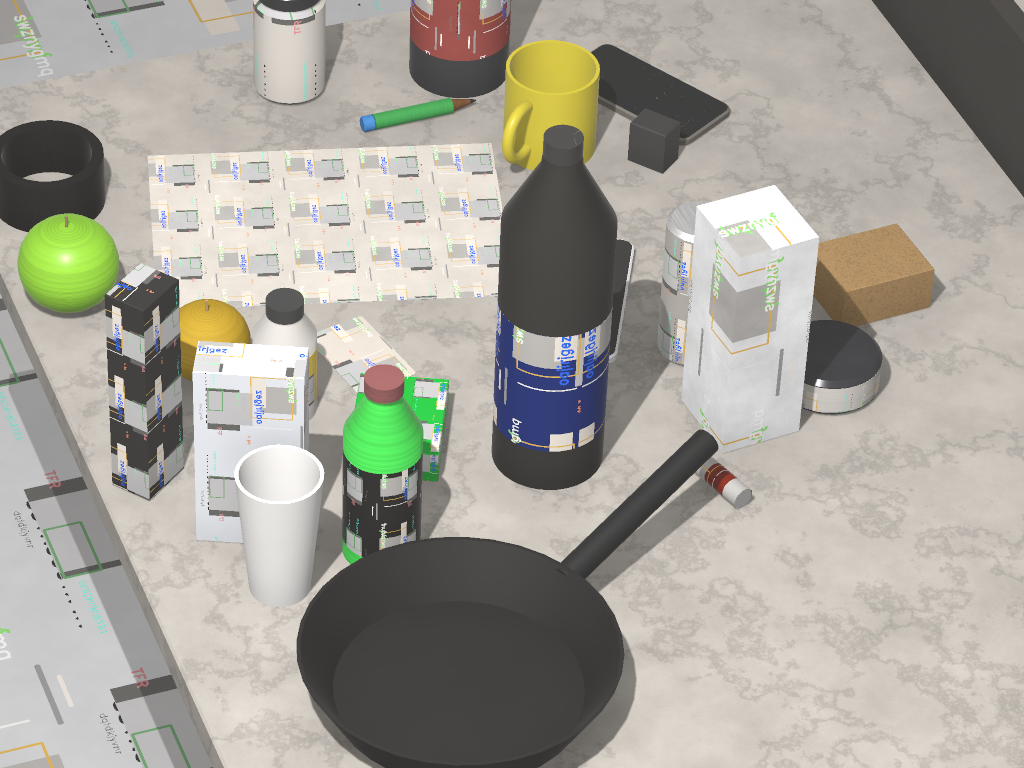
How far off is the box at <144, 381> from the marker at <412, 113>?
It's about 0.55 metres.
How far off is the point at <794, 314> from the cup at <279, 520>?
It's about 0.45 metres.
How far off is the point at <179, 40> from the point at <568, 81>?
It's about 1.71 metres.
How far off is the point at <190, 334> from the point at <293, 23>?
It's about 0.39 metres.
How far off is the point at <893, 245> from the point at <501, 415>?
It's about 0.41 metres.
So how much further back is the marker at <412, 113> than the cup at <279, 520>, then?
About 0.53 metres further away.
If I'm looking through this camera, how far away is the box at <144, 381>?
Approximately 3.04 metres.
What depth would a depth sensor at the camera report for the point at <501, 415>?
The depth is 3.12 metres.
